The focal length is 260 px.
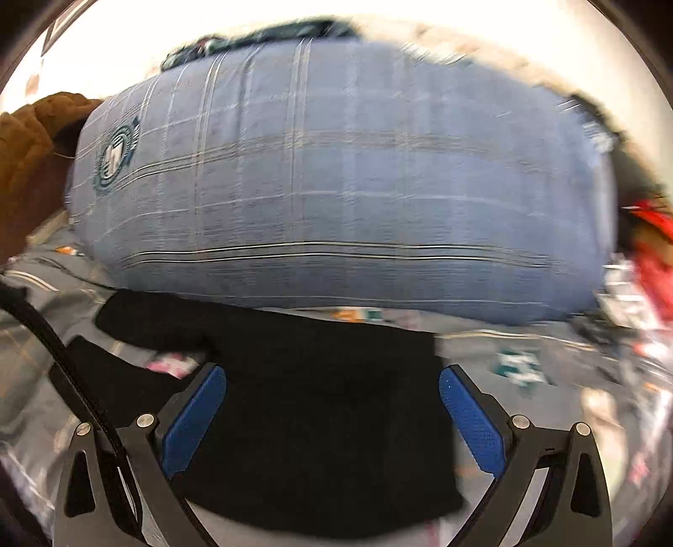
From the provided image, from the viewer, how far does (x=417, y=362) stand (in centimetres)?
29.2

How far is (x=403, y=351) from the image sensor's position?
30.6cm

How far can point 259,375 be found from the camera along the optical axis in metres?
0.276

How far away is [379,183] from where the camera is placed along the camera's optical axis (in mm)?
325

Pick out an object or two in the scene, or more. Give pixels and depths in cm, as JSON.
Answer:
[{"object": "pants", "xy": [319, 420], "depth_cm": 22.8}]

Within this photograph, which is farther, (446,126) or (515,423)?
(446,126)

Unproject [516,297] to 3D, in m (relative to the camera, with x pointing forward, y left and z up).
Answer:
(0.360, -0.311, -0.015)

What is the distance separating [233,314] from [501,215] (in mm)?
430

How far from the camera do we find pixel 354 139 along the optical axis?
12.17 inches

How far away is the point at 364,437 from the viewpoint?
0.211 metres

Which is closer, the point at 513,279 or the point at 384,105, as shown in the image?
the point at 384,105

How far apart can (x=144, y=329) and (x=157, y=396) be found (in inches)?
6.34

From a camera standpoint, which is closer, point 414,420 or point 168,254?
point 414,420

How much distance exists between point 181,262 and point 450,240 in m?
0.425

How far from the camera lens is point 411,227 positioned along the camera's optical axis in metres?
0.339

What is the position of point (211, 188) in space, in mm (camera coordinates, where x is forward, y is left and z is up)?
(340, 183, 150)

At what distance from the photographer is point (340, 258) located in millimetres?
364

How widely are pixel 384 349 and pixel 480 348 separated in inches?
5.55
